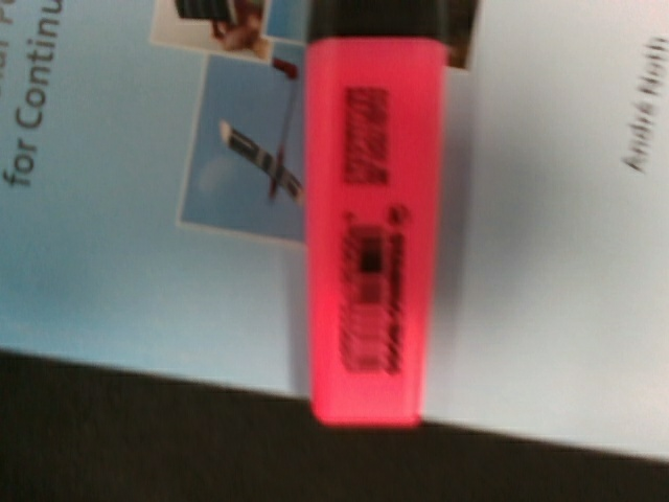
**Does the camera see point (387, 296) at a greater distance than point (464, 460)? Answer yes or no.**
no

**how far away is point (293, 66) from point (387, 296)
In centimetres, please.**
About 5.1 centimeters, straight-line.

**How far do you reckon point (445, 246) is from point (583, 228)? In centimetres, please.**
Approximately 2.9 centimeters.

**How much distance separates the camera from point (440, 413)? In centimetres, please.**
Close to 13.7 centimeters.

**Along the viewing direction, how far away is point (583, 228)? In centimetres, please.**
Its depth is about 13.4 centimeters.

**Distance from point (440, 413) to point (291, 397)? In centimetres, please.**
Close to 3.4 centimeters.

